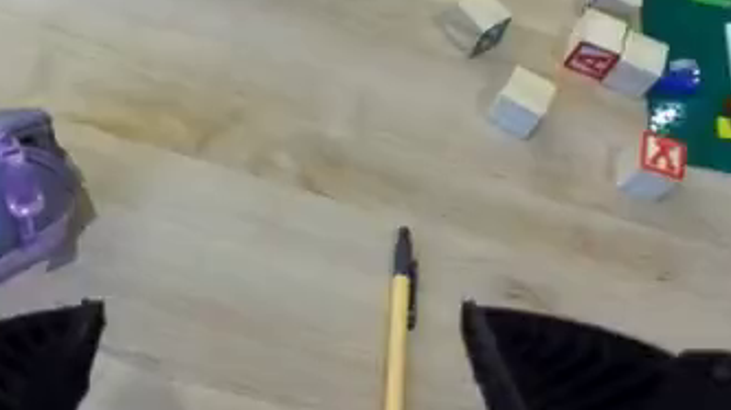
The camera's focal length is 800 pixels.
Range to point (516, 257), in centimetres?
52.3 cm
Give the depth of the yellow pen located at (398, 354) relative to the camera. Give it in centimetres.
46.7 cm
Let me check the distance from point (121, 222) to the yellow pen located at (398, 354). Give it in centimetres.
18.2 cm
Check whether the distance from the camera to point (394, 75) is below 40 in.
Yes
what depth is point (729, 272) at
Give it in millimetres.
556 mm
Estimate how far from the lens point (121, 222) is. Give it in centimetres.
46.9 cm
